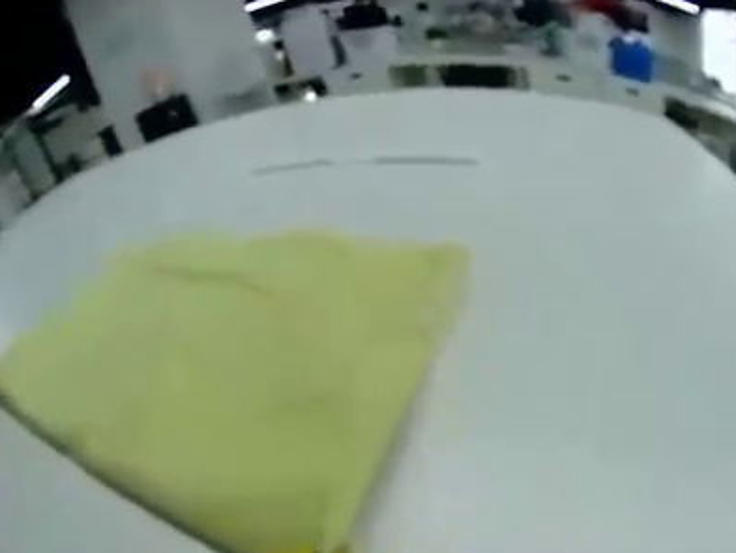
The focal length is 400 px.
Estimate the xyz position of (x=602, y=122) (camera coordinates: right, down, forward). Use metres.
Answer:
(0.429, -0.307, 0.595)

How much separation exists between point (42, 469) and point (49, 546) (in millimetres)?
58

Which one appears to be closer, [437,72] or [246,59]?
[246,59]

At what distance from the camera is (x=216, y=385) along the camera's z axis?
17.4cm

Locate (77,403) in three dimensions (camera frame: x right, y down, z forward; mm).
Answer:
(-180, 70, 187)

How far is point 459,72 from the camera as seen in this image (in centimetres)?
287.3

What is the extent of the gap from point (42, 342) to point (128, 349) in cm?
13.4

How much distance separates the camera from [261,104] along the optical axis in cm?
286.8

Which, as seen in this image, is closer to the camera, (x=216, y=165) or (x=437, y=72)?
(x=216, y=165)

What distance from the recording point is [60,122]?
4100 millimetres

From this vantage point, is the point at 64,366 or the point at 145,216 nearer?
the point at 64,366

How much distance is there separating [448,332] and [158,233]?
361mm

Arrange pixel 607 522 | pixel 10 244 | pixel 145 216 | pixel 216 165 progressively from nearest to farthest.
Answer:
pixel 607 522 → pixel 145 216 → pixel 216 165 → pixel 10 244

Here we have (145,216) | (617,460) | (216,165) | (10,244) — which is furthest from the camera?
(10,244)

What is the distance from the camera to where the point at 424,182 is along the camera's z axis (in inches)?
14.98

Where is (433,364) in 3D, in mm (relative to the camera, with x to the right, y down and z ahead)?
(32, 41, 185)

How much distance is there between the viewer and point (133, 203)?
57.0 cm

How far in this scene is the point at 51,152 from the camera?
14.068 ft

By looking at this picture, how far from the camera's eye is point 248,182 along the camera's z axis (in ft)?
1.60

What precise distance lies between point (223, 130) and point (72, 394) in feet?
3.04

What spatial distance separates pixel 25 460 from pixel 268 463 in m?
0.19

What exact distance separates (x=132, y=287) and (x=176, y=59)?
2.73 metres

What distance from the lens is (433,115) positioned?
651 mm
